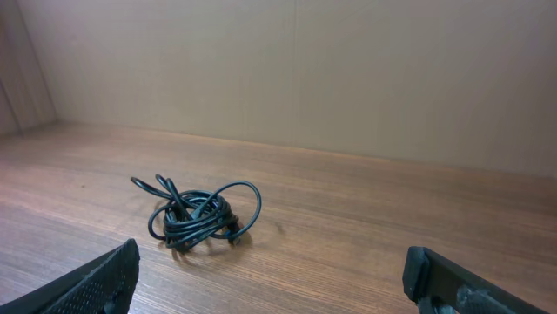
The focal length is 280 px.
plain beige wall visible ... True.
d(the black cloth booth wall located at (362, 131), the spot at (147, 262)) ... No black cloth booth wall visible.
